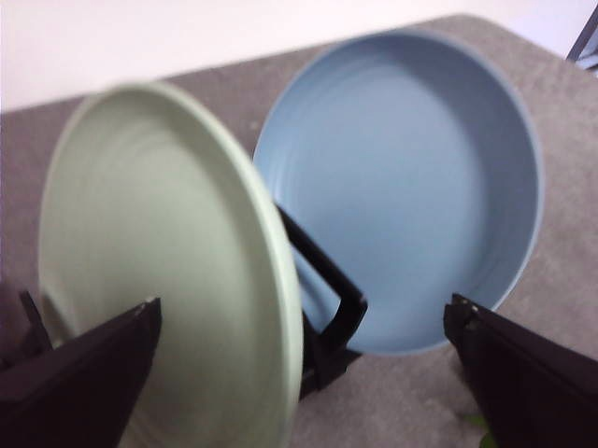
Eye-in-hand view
1. Estimate the straight-line distance from the gripper tips to the plate located at column 397, row 149. Answer in centimetres.
17.3
